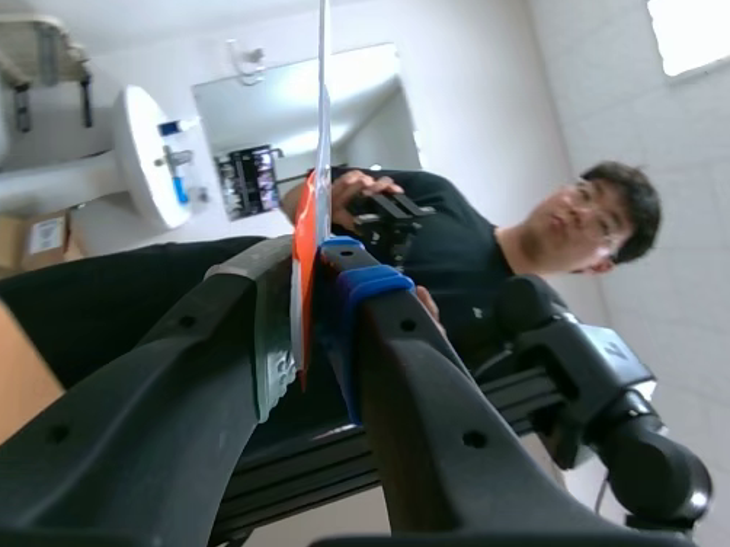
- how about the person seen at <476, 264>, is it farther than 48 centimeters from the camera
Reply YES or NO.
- YES.
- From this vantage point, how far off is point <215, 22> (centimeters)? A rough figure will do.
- 228 centimeters.
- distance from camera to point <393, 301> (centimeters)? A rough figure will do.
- 10 centimeters.
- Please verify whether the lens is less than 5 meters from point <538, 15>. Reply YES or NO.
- YES.
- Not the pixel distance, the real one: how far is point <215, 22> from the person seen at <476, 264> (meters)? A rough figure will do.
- 1.78 meters.
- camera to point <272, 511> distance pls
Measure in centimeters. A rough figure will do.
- 74 centimeters.
